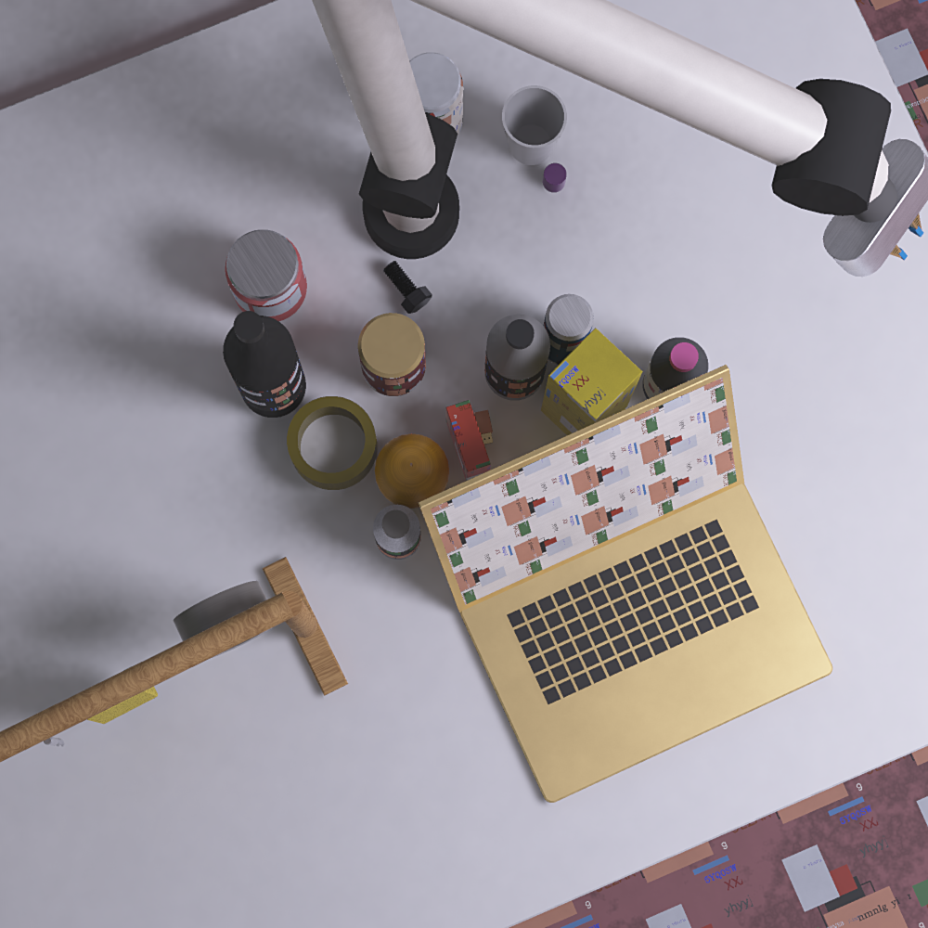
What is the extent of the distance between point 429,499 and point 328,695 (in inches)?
11.94

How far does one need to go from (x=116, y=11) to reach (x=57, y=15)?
81 mm

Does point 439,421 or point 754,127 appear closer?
point 754,127

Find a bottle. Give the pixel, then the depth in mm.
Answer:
(516,356), 2239 mm

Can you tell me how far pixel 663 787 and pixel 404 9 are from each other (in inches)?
37.80

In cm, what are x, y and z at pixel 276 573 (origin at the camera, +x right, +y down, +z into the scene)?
(-21.2, 12.4, 235.0)

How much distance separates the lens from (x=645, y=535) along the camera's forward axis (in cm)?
236.0

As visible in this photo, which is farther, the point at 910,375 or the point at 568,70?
the point at 910,375

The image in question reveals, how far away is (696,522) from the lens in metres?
2.362

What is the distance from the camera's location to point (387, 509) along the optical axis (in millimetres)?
2289

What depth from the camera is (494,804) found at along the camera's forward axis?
2321mm

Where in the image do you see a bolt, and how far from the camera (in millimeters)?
(407,289), 2395 millimeters

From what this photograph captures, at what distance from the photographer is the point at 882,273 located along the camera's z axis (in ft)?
7.955

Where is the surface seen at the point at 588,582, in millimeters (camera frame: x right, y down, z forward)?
(141, 134, 2349)

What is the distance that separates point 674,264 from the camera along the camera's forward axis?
242.5 centimetres

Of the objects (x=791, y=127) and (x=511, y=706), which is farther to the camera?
(x=511, y=706)

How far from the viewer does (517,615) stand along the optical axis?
2.343 metres

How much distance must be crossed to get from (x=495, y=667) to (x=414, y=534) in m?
0.183

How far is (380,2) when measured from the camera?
5.870 ft
